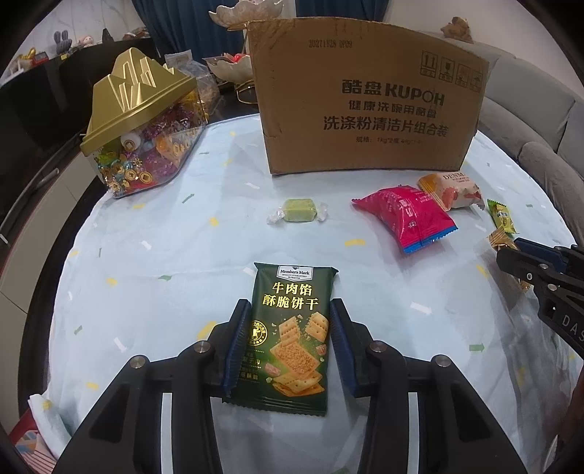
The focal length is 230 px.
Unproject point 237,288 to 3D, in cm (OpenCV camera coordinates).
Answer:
(-3.4, 2.7, 14.2)

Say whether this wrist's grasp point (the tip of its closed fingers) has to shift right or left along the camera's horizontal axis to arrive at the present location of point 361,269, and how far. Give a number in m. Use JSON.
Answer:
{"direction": "right", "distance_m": 0.048}

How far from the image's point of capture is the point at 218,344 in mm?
76

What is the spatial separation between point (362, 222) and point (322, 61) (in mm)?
132

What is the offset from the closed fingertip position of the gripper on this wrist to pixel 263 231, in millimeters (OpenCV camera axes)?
(-20, -47, 41)

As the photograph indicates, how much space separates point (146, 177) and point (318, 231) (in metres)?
0.216

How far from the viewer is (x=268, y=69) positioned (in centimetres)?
12.9

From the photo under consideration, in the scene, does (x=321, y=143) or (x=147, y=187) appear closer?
(x=321, y=143)

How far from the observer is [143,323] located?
129 millimetres

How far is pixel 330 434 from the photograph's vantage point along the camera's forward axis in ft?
0.274

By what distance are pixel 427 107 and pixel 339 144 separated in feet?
0.319

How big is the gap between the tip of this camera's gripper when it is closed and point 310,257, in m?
0.038

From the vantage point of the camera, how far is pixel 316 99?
0.151 m

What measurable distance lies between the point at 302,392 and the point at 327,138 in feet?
0.629

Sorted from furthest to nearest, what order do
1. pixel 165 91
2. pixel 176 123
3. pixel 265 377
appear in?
1. pixel 176 123
2. pixel 165 91
3. pixel 265 377

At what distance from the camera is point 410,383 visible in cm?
5.9

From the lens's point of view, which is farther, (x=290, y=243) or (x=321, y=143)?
(x=321, y=143)

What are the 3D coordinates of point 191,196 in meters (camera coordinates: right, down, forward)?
(-0.100, -0.052, 0.211)

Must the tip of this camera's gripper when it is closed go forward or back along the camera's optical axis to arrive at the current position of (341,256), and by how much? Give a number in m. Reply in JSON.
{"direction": "forward", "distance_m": 0.021}

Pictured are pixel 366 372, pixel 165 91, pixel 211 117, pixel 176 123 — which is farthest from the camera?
pixel 211 117

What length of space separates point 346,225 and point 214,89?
587mm

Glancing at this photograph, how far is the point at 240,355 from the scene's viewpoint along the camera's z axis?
8.5cm

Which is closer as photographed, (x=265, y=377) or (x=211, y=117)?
(x=265, y=377)

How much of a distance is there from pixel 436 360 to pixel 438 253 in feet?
0.360

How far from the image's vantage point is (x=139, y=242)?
179 mm

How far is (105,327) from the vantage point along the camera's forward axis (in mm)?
126

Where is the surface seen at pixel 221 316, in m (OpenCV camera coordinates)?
(-0.042, 0.043, 0.131)
